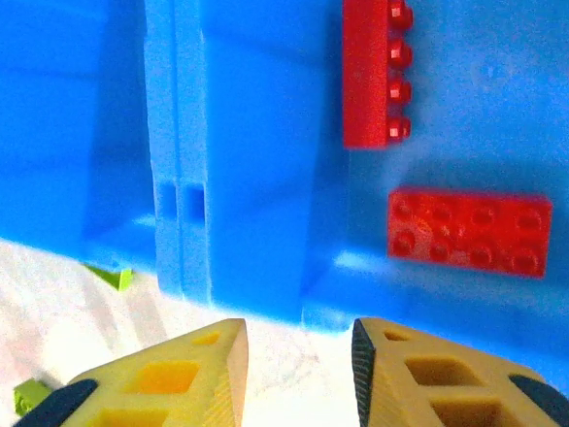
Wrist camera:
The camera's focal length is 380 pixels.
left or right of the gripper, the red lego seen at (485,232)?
Right.
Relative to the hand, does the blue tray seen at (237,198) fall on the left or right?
I'm going with left.
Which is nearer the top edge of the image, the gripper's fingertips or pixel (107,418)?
The gripper's fingertips are nearer the top of the image than pixel (107,418).
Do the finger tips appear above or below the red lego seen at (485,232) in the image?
In the image, the finger tips are below the red lego seen at (485,232).
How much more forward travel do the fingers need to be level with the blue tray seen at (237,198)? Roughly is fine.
Approximately 0.04 m.
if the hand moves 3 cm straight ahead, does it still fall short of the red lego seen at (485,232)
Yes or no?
yes
